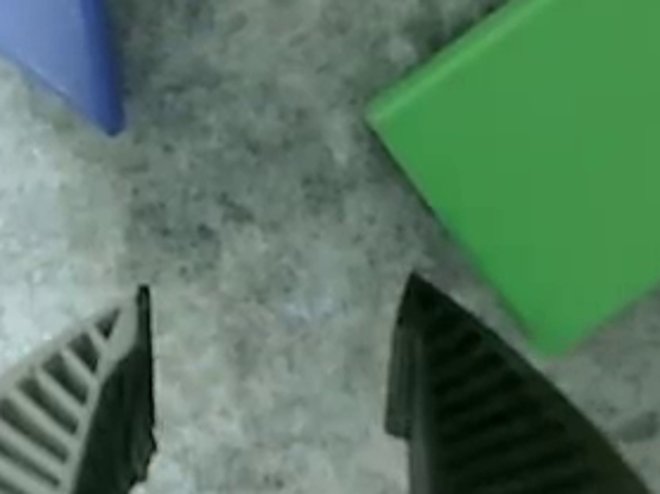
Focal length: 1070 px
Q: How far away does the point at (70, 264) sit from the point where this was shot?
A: 13.1 cm
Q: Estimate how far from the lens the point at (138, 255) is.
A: 13.1 cm
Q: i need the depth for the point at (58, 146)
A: 12.7 cm
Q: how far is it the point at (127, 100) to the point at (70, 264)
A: 2.2 cm
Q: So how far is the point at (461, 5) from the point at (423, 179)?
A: 2.1 cm
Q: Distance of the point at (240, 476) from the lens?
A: 14.1 cm
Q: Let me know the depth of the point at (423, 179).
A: 12.0 cm
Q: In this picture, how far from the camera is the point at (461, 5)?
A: 12.4 cm
